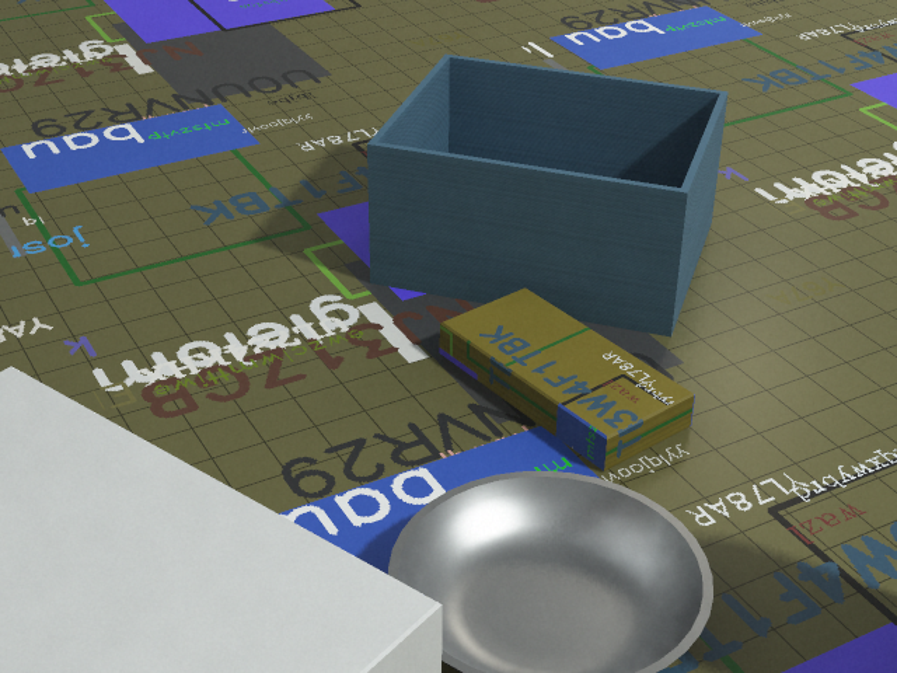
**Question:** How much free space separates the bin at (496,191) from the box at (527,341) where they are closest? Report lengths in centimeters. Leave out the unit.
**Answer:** 0.6

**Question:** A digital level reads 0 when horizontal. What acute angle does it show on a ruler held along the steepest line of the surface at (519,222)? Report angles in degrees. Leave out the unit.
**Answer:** 90

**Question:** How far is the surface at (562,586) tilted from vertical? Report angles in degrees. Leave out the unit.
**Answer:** 90

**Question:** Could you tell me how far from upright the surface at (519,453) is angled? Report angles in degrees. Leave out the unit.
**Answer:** 90

